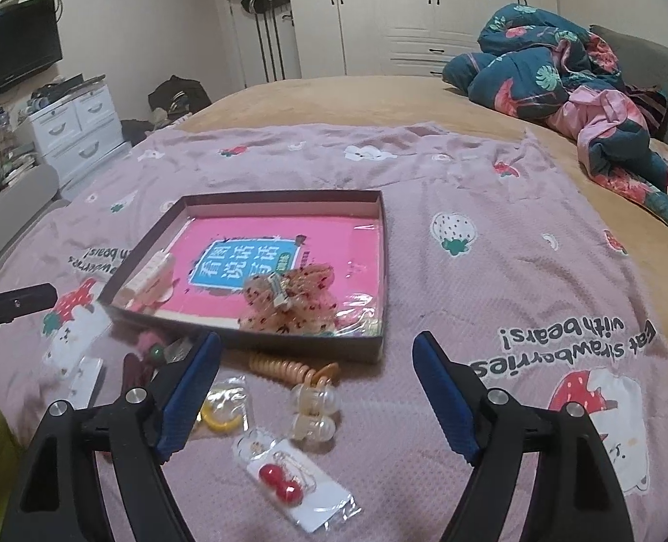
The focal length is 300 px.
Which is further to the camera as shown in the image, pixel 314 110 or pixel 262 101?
pixel 262 101

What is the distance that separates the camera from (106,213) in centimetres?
46.2

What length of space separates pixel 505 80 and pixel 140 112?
2345 mm

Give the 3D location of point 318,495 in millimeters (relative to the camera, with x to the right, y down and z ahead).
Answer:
(-8, 148, 157)

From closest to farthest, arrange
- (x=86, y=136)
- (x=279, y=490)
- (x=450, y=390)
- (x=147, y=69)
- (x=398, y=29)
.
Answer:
(x=450, y=390) → (x=279, y=490) → (x=86, y=136) → (x=147, y=69) → (x=398, y=29)

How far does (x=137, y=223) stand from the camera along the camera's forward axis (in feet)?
1.382

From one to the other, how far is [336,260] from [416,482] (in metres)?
0.243

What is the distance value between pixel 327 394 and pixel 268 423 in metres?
0.057

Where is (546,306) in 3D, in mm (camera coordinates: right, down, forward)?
(225, 39, 257)

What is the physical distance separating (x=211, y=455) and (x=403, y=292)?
230 millimetres

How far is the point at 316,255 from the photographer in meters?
0.346

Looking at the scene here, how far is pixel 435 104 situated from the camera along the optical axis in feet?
2.889

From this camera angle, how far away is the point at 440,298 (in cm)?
28.0

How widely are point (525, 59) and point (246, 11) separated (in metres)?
2.990

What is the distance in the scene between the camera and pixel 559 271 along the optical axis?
0.912 feet

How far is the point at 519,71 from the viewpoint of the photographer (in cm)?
71.2

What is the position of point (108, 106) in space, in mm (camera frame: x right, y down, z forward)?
(-1228, -900, 1108)

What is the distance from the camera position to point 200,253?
364 mm

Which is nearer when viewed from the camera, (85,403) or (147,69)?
(85,403)

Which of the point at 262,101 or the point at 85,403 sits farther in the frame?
the point at 262,101

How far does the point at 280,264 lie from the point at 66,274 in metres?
0.385

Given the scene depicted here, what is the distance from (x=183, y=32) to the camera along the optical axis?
5.985 ft

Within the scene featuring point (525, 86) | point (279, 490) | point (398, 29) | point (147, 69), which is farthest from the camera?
point (398, 29)
